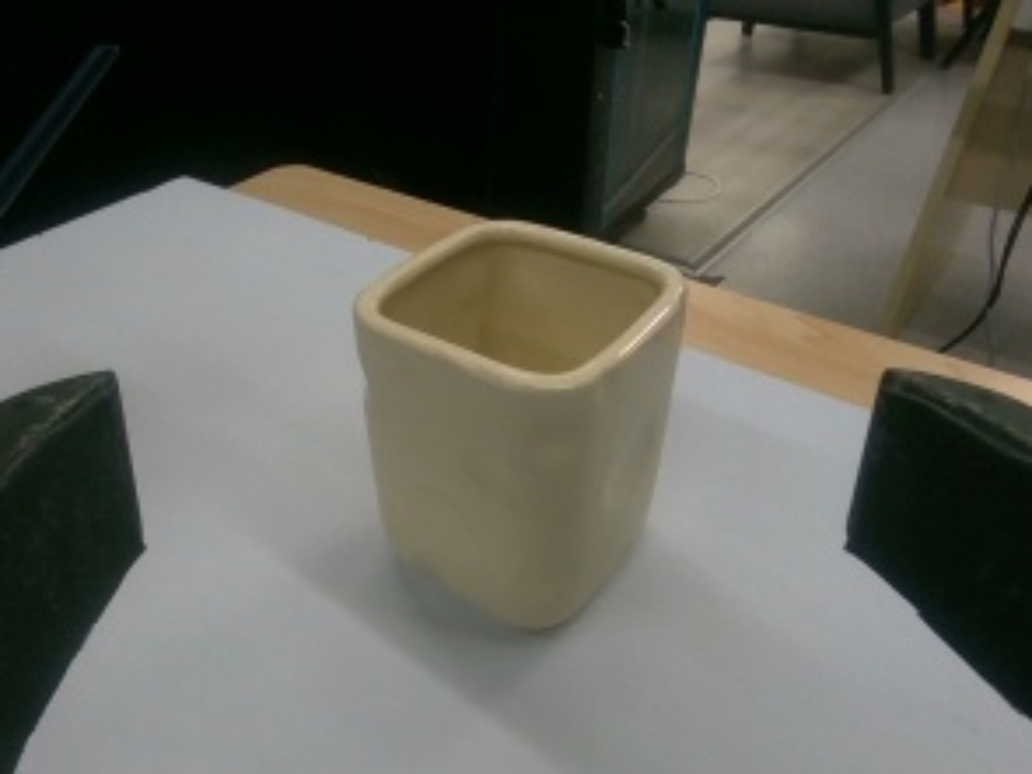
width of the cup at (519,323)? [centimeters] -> 9.7 centimeters
